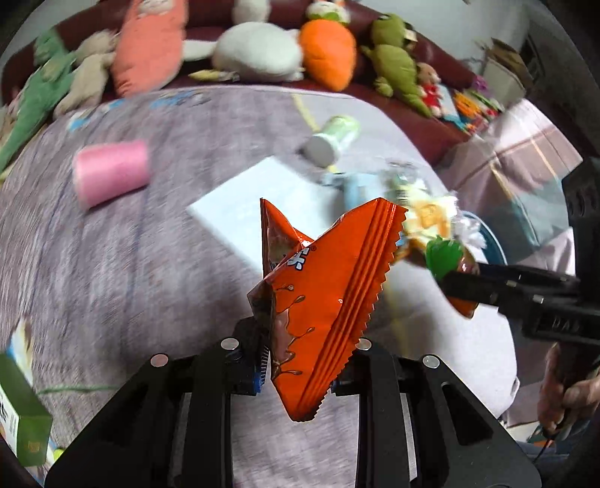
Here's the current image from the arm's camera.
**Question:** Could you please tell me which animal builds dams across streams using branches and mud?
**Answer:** Beavers build dams across streams using branches and mud.

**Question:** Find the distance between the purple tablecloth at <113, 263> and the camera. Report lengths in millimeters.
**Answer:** 173

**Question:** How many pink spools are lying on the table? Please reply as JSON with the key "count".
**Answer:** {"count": 1}

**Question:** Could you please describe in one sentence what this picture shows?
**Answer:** A black gripper holds a shiny packet above a cloth-covered table with assorted items on it, while a row of plush toys sits on a sofa behind.

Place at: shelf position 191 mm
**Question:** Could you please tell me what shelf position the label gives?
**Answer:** 191 mm

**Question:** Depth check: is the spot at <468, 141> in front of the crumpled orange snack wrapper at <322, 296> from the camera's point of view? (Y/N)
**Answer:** N

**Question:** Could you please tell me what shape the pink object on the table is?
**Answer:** The pink object is roughly cylindrical.

